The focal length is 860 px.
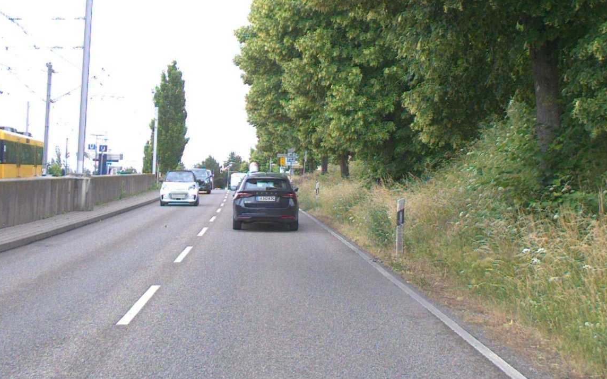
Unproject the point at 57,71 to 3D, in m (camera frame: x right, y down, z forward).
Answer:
(-14.52, -6.65, 50.12)

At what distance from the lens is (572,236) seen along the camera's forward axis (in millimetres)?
9358

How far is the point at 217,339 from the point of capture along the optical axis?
7.93 m

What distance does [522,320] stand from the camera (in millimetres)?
9018

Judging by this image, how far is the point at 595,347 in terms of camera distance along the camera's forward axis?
707cm

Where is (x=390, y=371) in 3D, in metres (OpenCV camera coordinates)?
(0.69, 1.36, 6.79)

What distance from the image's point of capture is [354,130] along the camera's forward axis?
2495 centimetres

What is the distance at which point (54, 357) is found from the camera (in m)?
7.12

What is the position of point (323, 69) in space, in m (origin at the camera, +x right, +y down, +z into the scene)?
(0.60, -3.38, 25.24)

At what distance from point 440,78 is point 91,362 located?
9501 millimetres

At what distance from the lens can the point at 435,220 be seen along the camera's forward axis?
54.1ft

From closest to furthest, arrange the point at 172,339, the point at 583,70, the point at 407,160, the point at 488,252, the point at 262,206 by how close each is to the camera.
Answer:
the point at 172,339 → the point at 488,252 → the point at 583,70 → the point at 262,206 → the point at 407,160

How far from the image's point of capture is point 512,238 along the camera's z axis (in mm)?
11775

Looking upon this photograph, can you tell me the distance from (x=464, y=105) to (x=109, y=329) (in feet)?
27.6

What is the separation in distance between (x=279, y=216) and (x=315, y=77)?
224 inches

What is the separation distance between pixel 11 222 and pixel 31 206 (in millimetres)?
1636

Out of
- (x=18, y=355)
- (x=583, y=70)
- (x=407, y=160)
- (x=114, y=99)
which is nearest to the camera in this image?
(x=18, y=355)

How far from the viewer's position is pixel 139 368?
6.82 meters

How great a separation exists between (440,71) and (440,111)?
66 cm

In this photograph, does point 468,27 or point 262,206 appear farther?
point 262,206

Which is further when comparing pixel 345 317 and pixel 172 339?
pixel 345 317

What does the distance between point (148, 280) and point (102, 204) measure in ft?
68.9

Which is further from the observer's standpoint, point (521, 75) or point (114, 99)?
point (114, 99)
